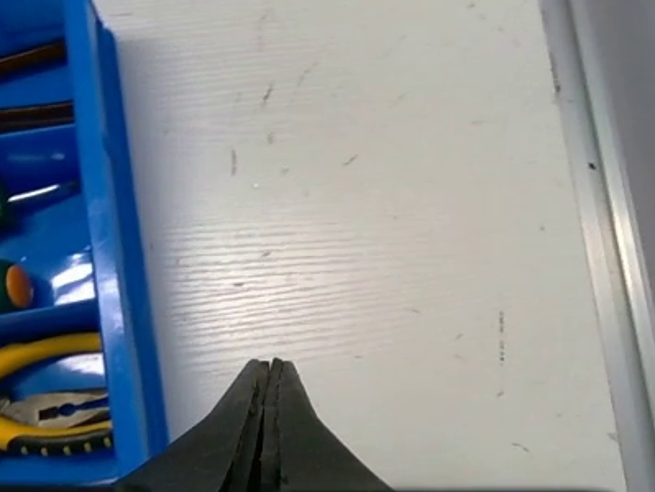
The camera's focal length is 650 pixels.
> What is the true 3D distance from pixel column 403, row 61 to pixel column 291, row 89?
~2.6 in.
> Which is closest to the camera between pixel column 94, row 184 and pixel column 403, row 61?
Pixel column 94, row 184.
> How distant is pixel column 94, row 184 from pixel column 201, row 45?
~5.7 in.
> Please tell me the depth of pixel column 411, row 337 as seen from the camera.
~13.3 in.
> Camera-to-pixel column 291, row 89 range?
~14.6 in.
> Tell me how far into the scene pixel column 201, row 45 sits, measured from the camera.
~14.7 in.
